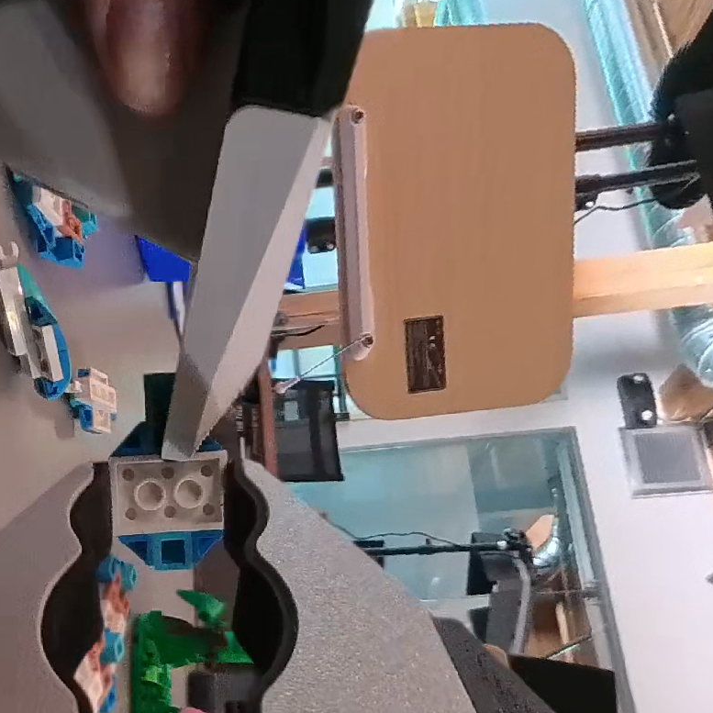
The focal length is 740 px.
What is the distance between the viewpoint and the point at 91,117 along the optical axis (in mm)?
122

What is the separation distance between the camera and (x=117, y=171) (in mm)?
125

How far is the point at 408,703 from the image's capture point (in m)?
0.079

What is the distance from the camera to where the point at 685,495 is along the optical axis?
440.7 centimetres

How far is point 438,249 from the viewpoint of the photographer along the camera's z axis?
776 millimetres

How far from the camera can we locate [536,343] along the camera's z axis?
0.815m

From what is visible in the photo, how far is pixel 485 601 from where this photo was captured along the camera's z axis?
205.7 centimetres

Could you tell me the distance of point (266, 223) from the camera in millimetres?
124

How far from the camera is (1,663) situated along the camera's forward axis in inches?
2.90
